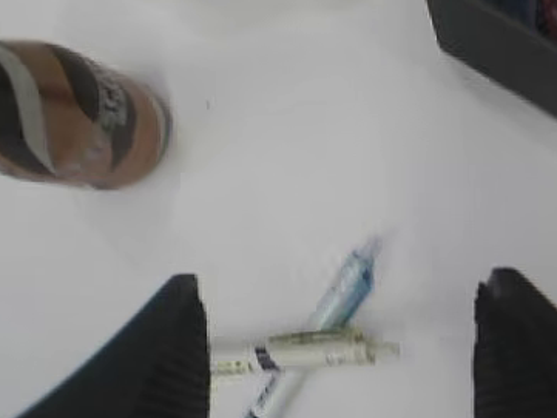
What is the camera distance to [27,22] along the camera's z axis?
413mm

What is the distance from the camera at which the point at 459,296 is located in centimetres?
33.3

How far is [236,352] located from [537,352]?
26.3 centimetres

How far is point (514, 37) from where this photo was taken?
24.6cm

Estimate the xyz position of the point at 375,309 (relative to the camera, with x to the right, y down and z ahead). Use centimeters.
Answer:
(4.4, 4.5, 34.4)

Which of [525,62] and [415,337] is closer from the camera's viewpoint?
[525,62]

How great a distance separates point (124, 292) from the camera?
1.247 ft

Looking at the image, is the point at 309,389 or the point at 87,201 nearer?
the point at 309,389

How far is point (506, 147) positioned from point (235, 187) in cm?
12.9

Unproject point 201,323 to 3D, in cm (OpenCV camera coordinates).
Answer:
(-1.1, 1.6, 11.4)

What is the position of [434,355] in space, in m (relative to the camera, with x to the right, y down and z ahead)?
(0.068, 0.064, 0.335)

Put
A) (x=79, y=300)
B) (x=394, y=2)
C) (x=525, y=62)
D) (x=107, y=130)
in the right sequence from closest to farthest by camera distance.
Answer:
(x=525, y=62)
(x=107, y=130)
(x=394, y=2)
(x=79, y=300)

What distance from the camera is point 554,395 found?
0.083 m

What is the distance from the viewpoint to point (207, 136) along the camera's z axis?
0.374 metres

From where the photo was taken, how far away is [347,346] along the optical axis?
12.70 inches

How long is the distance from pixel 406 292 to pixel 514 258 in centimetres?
5.0

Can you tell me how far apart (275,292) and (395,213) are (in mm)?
67

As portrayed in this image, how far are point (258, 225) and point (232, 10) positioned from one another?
11.0 cm

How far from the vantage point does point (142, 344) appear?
96mm

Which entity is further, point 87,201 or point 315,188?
point 87,201

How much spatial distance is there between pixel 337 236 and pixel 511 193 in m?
0.081

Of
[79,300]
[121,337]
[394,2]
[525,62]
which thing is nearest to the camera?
[121,337]

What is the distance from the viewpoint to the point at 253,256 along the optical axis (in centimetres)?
36.2
